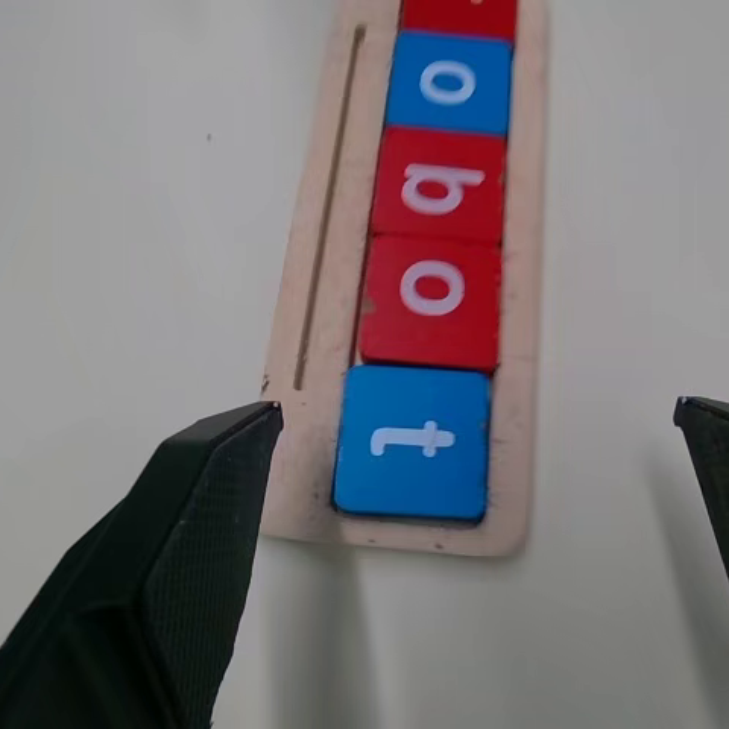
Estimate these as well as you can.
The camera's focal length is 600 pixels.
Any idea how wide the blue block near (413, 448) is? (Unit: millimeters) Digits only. 32
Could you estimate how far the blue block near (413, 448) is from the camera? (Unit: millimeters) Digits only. 129
